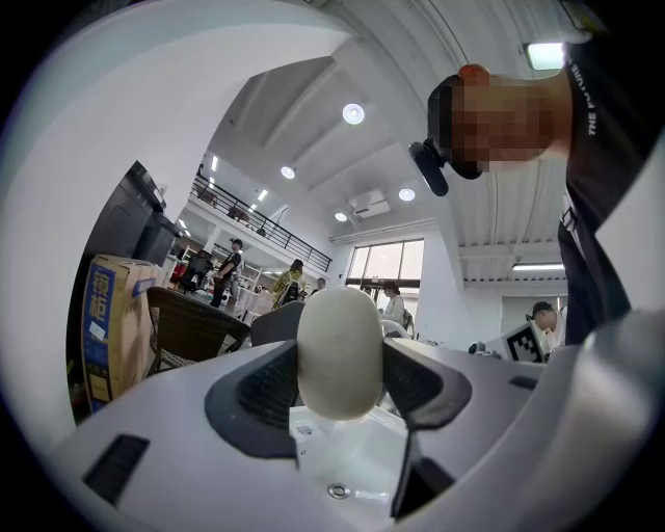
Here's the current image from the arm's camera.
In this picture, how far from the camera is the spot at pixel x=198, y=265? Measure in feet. 8.3 ft.
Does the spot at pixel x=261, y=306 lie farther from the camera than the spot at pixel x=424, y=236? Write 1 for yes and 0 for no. 0
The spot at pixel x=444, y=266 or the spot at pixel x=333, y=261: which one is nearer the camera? The spot at pixel x=444, y=266.
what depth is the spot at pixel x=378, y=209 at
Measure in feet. 18.8 ft.
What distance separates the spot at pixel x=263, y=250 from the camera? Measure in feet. 18.3 ft.
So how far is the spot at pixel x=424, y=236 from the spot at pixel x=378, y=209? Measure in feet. 6.5 ft.
